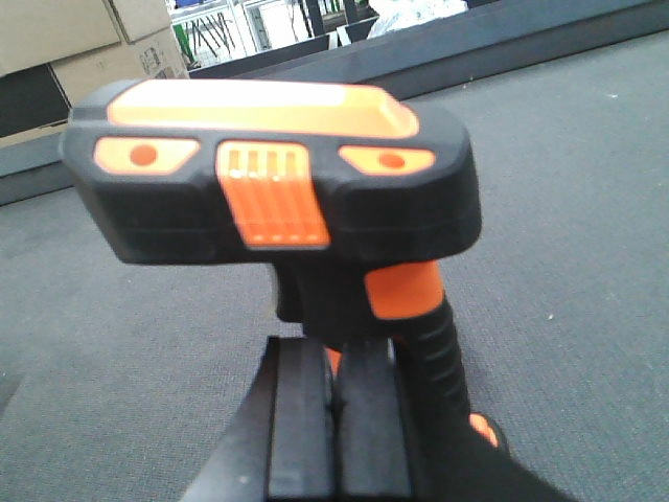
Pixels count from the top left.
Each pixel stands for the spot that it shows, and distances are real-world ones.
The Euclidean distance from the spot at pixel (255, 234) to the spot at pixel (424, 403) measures 60 millimetres.
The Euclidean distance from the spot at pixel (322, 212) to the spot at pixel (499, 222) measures 283 millimetres.
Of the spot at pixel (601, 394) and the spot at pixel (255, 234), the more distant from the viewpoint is the spot at pixel (601, 394).
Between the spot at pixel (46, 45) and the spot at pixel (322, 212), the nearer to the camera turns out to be the spot at pixel (322, 212).
